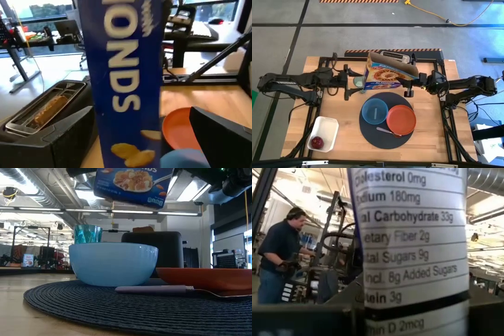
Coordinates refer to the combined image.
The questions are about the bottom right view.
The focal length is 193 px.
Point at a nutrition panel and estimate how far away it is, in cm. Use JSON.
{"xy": [409, 223], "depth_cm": 5.8}
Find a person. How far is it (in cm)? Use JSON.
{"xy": [278, 263], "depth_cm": 203.4}
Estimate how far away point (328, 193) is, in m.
5.23
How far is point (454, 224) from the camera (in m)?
0.06
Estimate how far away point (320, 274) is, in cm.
32.4
